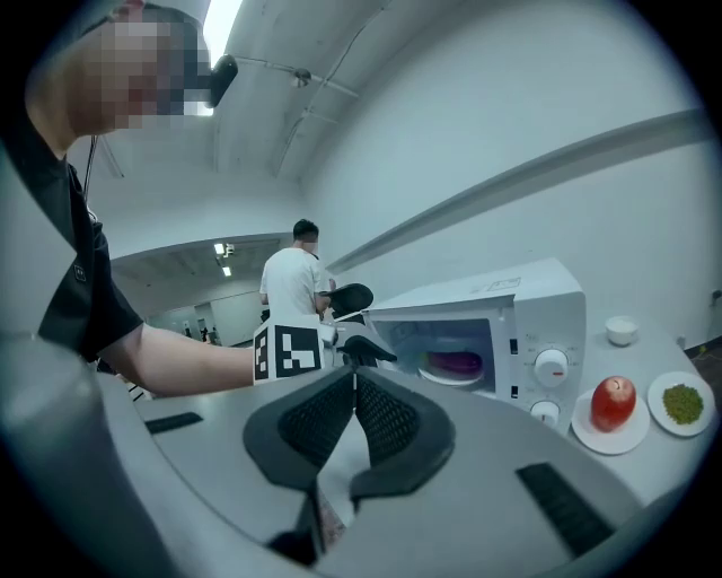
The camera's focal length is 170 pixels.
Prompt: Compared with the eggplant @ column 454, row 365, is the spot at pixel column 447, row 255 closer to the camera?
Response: No.

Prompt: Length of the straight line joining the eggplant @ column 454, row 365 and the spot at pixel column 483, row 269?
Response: 1059 mm.

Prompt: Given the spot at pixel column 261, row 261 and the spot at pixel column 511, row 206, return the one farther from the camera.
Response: The spot at pixel column 261, row 261.

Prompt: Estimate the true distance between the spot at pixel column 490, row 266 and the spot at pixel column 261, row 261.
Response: 5355 mm.

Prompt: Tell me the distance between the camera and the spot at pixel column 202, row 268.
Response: 4041 mm.

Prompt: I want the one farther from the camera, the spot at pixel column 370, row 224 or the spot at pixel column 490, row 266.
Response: The spot at pixel column 370, row 224.

